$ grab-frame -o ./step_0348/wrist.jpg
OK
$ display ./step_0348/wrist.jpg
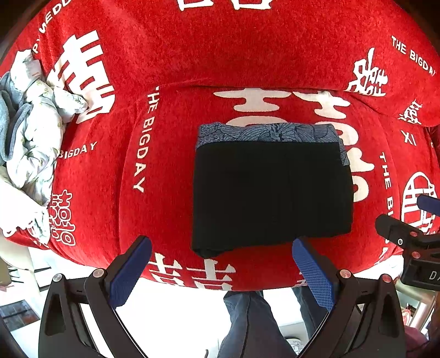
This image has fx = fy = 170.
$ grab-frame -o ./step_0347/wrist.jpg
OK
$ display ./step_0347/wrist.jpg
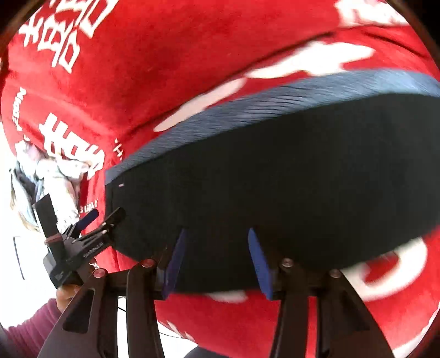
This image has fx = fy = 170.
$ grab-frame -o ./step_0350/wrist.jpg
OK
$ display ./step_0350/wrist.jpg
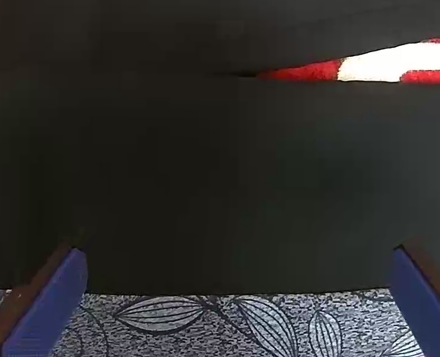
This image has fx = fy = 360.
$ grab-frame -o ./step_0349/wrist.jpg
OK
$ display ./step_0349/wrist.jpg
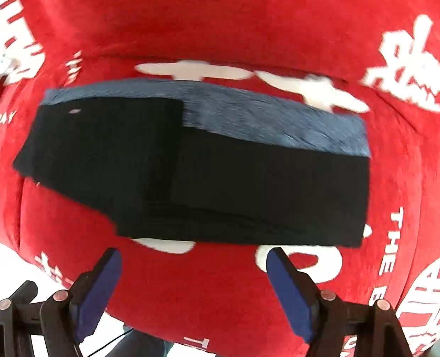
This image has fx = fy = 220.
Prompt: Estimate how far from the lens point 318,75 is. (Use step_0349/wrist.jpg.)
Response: 10 inches.

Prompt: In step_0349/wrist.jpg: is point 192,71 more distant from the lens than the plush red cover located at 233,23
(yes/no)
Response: Yes.

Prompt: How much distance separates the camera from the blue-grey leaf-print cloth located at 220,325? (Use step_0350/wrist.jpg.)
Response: 6 inches.

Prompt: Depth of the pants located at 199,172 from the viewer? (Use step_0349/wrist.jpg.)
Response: 9 inches.

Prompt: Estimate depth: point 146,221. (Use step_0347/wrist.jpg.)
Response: 9 inches.

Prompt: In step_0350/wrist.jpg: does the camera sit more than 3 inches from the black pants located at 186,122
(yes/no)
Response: Yes.

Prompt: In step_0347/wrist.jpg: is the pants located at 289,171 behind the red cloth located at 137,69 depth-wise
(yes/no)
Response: No.

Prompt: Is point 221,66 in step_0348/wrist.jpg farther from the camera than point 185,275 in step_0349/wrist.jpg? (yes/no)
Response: Yes.

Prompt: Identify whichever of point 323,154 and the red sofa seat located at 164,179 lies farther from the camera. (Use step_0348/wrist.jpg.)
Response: The red sofa seat located at 164,179.

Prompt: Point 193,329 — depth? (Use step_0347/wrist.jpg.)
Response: 8 inches.

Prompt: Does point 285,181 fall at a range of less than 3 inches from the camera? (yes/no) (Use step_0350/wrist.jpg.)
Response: No.

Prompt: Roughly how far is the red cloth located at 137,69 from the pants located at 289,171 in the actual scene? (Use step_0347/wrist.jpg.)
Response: 9 inches.

